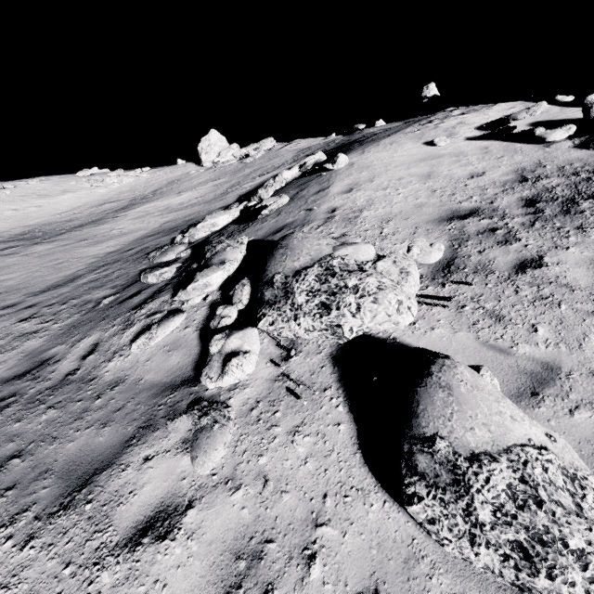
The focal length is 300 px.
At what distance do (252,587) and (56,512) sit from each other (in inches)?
89.8

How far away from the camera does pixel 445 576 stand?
2129 mm

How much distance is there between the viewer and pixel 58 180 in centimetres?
3203

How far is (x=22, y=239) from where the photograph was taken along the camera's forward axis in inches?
746

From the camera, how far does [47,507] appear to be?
314 centimetres

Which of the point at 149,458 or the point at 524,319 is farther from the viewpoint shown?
the point at 524,319

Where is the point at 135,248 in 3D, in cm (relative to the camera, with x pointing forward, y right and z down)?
(1216, -659, -199)

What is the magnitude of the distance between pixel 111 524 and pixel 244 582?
149cm

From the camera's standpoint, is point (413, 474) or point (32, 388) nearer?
point (413, 474)

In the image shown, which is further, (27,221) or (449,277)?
(27,221)

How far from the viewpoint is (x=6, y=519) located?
10.2 feet

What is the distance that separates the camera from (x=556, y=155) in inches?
302

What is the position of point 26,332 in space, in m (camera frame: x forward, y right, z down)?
(7.41, -6.75, 0.89)

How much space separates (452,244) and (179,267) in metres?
6.62

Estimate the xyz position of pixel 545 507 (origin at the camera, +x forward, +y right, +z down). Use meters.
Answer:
(2.10, 1.75, 1.48)

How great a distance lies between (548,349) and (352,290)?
2.33 m

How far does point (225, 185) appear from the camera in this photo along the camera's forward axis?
19.9 meters

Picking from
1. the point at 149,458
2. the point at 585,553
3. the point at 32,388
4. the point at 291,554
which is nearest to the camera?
the point at 585,553

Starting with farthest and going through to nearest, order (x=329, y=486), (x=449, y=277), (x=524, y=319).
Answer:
(x=449, y=277) → (x=524, y=319) → (x=329, y=486)

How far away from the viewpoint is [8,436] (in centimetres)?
431

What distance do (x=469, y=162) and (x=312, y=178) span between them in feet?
16.3

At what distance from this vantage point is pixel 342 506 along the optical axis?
2.63m

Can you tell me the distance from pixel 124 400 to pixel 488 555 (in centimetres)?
457
